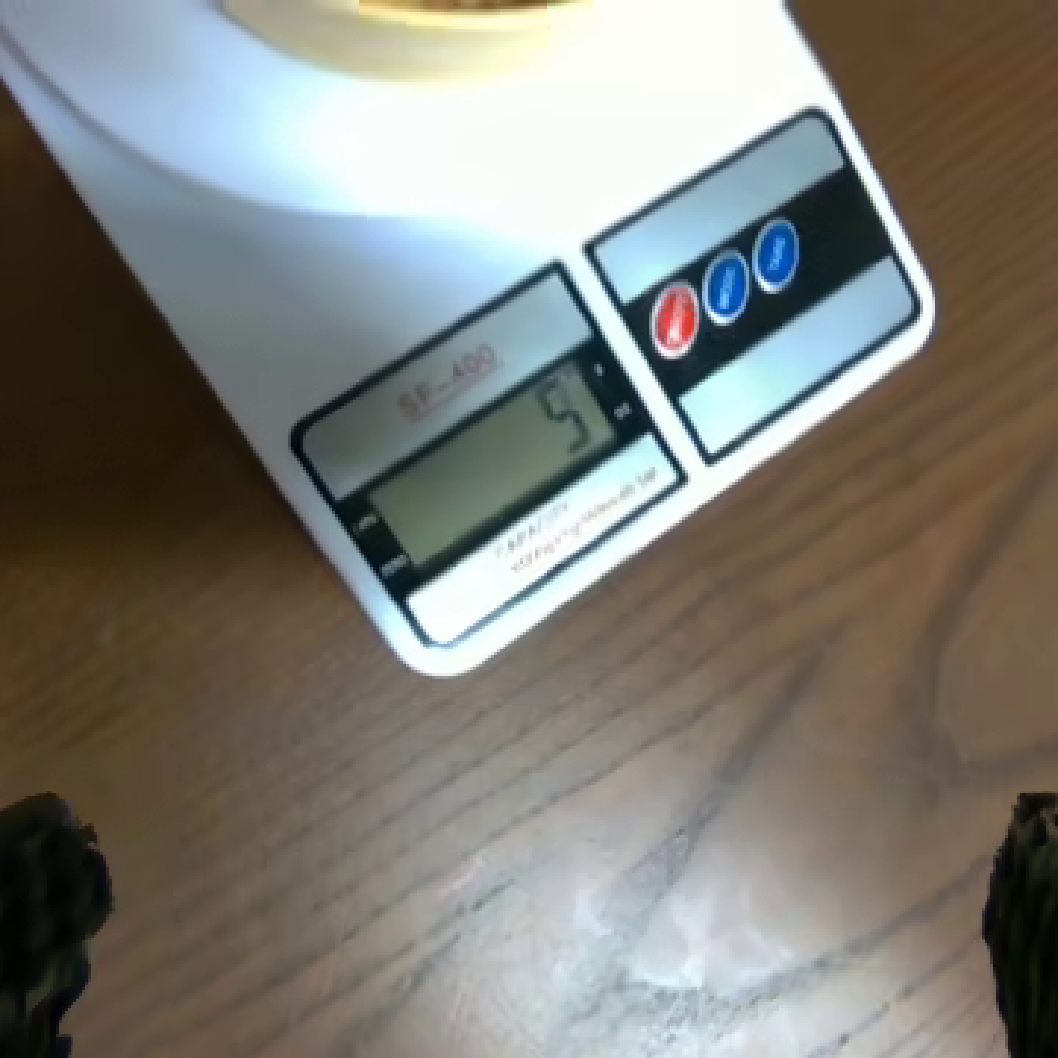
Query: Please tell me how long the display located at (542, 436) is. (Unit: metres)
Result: Roughly 0.051m.
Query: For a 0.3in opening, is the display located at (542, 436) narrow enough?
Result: No.
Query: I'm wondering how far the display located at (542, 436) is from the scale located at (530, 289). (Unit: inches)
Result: Roughly 1.2in.
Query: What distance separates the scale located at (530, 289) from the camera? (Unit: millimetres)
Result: Roughly 199mm.
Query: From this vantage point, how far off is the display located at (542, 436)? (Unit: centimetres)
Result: Roughly 20.3cm.
